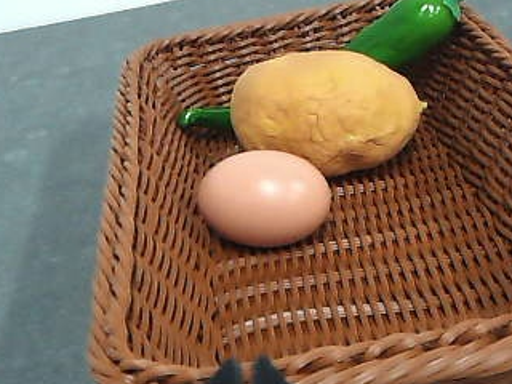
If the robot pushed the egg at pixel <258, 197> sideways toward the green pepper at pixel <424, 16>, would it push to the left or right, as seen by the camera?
right
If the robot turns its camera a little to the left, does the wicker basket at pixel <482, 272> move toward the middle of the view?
no
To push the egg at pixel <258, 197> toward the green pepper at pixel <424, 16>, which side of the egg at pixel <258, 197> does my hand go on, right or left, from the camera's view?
left
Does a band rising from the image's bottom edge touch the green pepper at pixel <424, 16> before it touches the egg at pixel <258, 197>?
no
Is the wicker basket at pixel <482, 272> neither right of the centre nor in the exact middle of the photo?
no
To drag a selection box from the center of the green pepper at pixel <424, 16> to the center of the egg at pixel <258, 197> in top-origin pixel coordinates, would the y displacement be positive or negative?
positive
